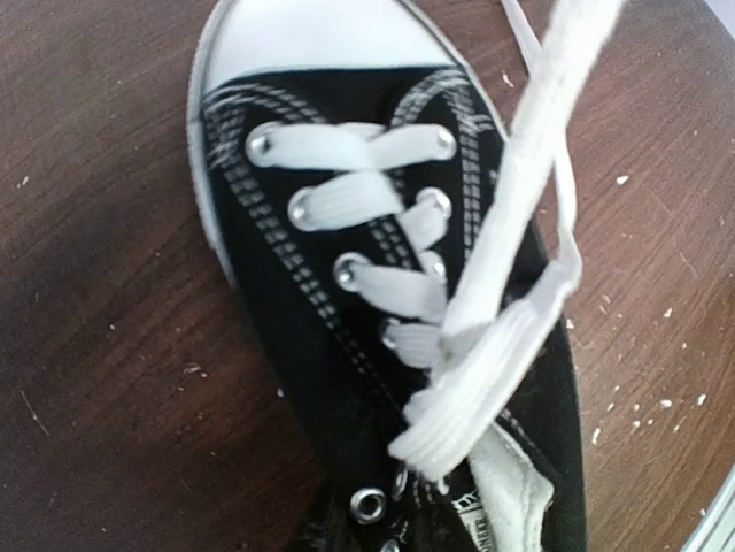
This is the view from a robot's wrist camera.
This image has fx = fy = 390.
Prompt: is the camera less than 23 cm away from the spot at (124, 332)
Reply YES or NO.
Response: YES

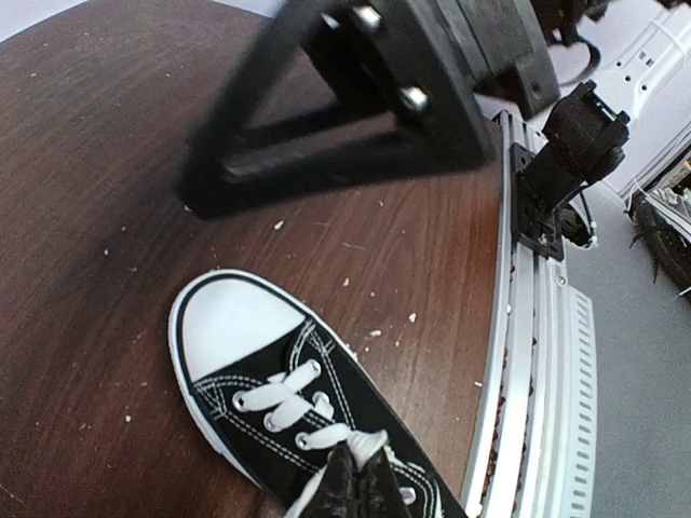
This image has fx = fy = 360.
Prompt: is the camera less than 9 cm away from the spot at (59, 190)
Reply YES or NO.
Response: NO

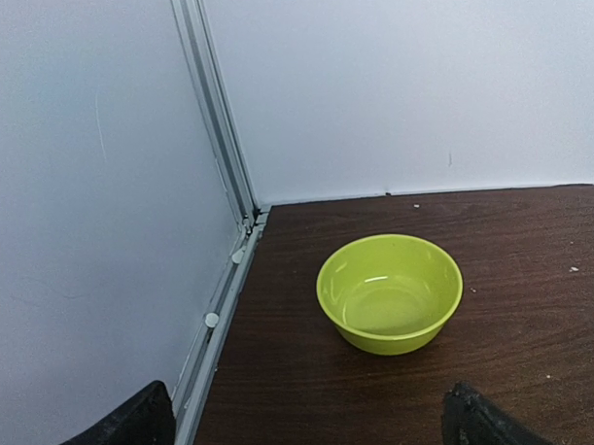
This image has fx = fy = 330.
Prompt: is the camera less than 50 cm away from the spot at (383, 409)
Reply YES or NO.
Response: YES

